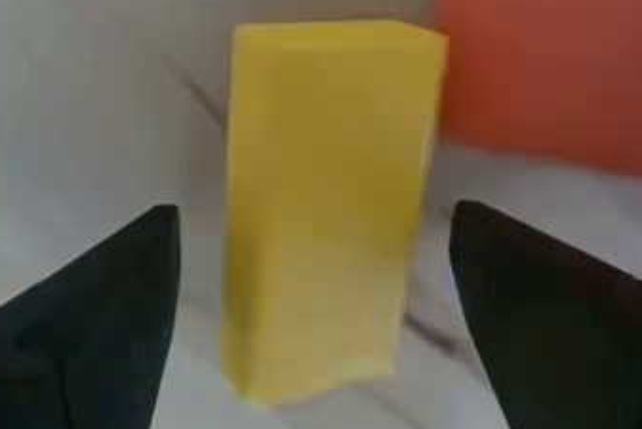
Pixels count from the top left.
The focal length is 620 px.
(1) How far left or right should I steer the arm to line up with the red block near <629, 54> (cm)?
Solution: 4.0 cm right
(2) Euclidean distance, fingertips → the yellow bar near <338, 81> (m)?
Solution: 0.037 m
